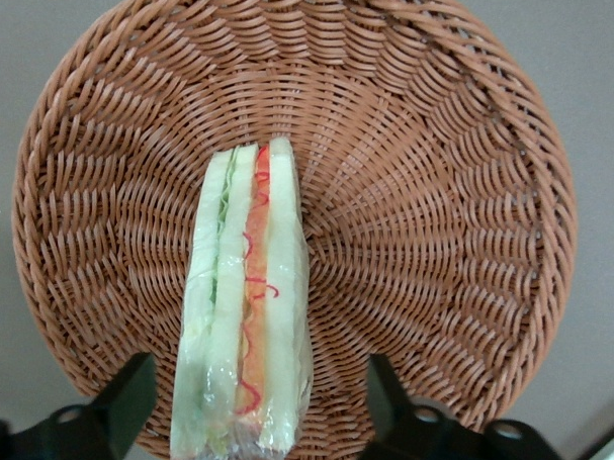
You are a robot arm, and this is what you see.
Prompt: Vertical offset of the sandwich located at (241,312) w.r.t. gripper axis, tool frame. In cm, please. Digits only. Positive means up.
Response: 1.9

Prompt: How much more forward travel do the fingers need to be level with the sandwich located at (241,312)? In cm, please. Digits only.
Response: 0.6

Prompt: how far left or right do the fingers have to go to be in line with the sandwich located at (241,312)
In cm, please. Digits only. Count right as positive.
Response: -1.0

